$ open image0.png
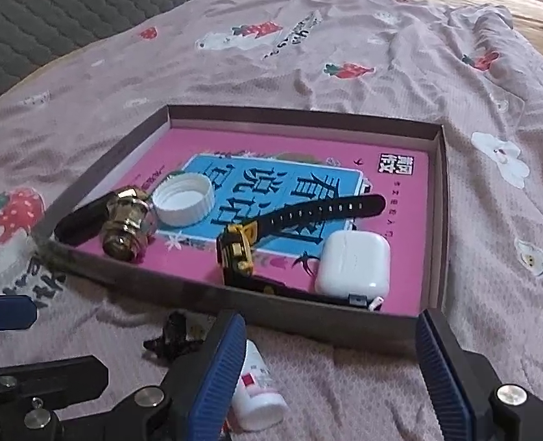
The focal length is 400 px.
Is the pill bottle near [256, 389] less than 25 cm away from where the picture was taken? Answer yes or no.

yes

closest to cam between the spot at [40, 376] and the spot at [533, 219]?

the spot at [40, 376]

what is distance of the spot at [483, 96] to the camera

roughly 46.6 cm

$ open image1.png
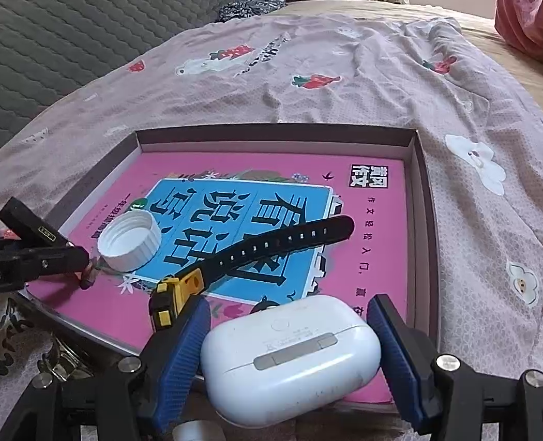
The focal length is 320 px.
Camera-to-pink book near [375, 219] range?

roughly 21.2 cm

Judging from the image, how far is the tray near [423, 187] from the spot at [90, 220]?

roughly 28.4 cm

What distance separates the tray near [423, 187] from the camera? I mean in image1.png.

roughly 19.6 cm

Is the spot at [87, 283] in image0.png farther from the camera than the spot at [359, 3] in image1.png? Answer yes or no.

no

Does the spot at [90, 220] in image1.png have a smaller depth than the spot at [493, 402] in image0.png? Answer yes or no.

no

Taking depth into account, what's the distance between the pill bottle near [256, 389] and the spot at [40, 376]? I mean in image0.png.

roughly 10.5 cm

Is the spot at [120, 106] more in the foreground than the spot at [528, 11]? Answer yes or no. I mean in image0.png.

yes

